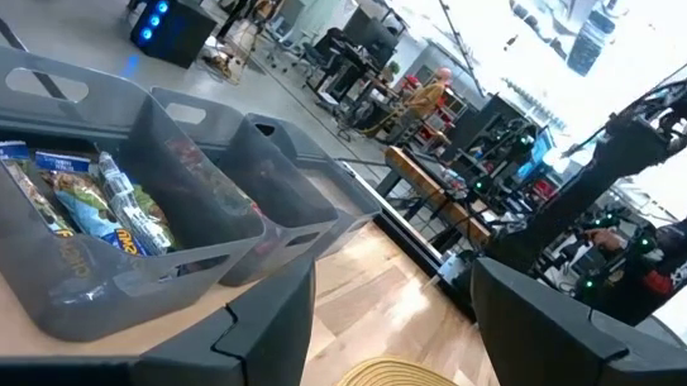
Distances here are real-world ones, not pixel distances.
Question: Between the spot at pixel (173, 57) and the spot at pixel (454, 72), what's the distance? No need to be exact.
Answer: Around 278 centimetres, point to point.

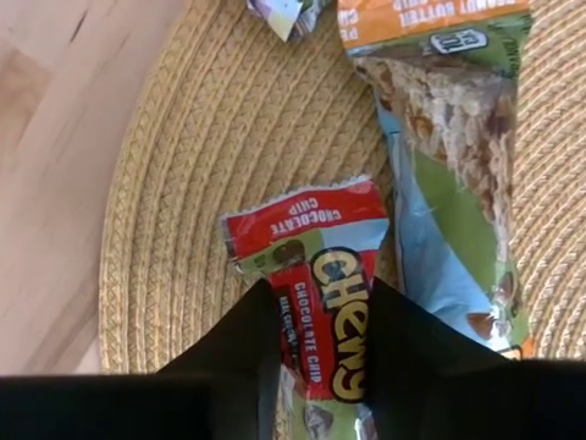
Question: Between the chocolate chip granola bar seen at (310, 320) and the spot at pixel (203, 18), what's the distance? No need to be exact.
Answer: Around 8 centimetres, point to point.

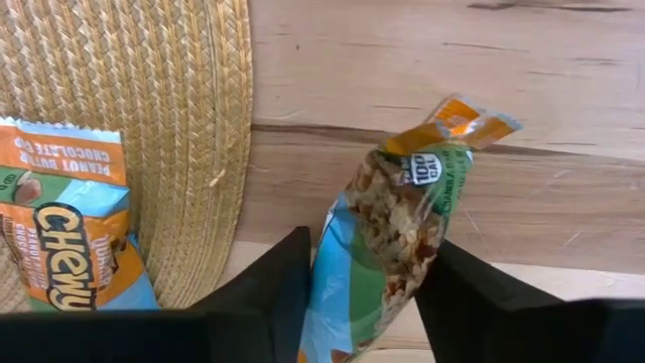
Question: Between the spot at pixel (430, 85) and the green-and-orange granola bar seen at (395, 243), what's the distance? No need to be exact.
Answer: Around 4 centimetres, point to point.

